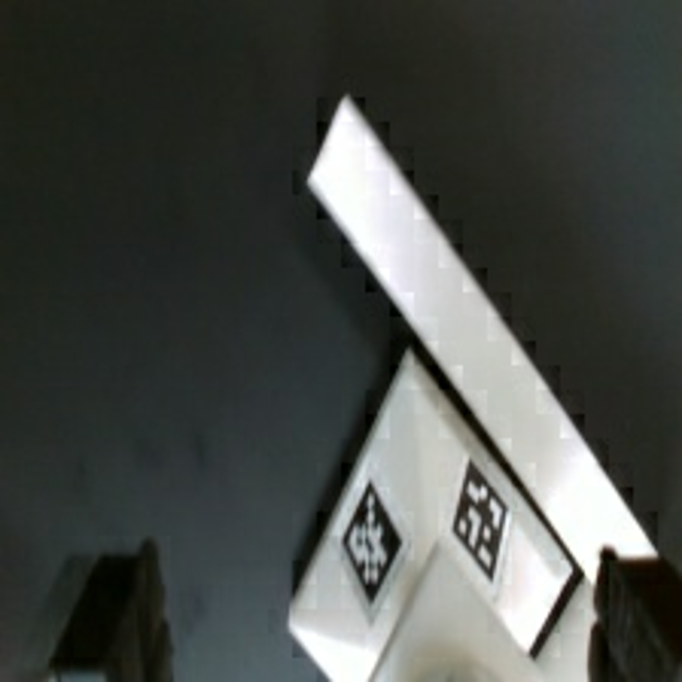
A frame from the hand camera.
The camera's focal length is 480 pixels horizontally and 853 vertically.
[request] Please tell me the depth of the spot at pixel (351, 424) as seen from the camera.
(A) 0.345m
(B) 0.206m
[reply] (B) 0.206m
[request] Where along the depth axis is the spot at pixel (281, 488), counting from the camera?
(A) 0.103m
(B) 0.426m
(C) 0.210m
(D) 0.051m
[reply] (C) 0.210m
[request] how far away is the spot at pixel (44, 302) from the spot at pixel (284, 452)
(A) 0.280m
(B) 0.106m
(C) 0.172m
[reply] (B) 0.106m
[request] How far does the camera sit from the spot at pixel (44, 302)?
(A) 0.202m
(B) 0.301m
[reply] (A) 0.202m
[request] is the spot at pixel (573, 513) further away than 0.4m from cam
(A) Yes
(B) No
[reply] (B) No
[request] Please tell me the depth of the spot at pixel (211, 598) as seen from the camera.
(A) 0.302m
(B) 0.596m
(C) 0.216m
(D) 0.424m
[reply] (C) 0.216m
